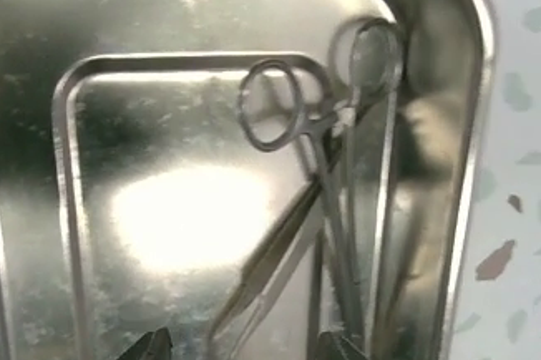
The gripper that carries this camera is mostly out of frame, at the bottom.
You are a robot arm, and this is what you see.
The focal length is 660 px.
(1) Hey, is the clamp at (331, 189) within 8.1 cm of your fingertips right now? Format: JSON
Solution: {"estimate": false}
